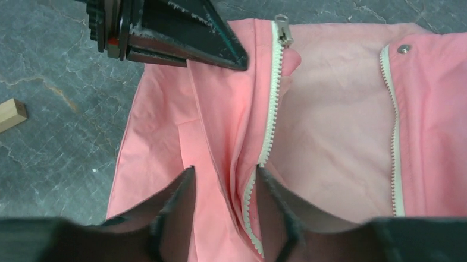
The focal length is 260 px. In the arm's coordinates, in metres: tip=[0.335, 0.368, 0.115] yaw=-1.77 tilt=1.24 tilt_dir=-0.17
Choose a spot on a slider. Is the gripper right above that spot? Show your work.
Slider: pixel (281, 27)
Going straight down, the gripper lands at: (228, 179)
Gap right in the image ~ 0.040 m
Gap up in the image ~ 0.107 m
Image right, in the arm's axes = (cos(yaw), sin(yaw)) = (cos(-1.77), sin(-1.77)) = (-0.198, -0.980)
Image up, in the arm's axes = (-sin(yaw), cos(yaw)) = (0.980, -0.198)
Move = gap right * image right + gap up * image up = 0.040 * (-0.198, -0.980) + 0.107 * (0.980, -0.198) = (0.097, -0.060) m
New position = tip + move = (0.335, 0.368) + (0.097, -0.060) = (0.432, 0.308) m
Length of the move = sqrt(0.097**2 + (-0.060)**2) = 0.114 m
Lined up (within 0.02 m)? 0.114 >= 0.02, so no
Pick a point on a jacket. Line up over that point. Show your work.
Jacket: pixel (334, 119)
Going straight down, the gripper lands at: (228, 179)
Gap right in the image ~ 0.097 m
Gap up in the image ~ 0.072 m
Image right, in the arm's axes = (cos(yaw), sin(yaw)) = (cos(-1.77), sin(-1.77)) = (-0.198, -0.980)
Image up, in the arm's axes = (-sin(yaw), cos(yaw)) = (0.980, -0.198)
Move = gap right * image right + gap up * image up = 0.097 * (-0.198, -0.980) + 0.072 * (0.980, -0.198) = (0.051, -0.109) m
New position = tip + move = (0.335, 0.368) + (0.051, -0.109) = (0.386, 0.259) m
Length of the move = sqrt(0.051**2 + (-0.109)**2) = 0.120 m
Lined up to begin with (within 0.02 m)? 0.120 >= 0.02, so no
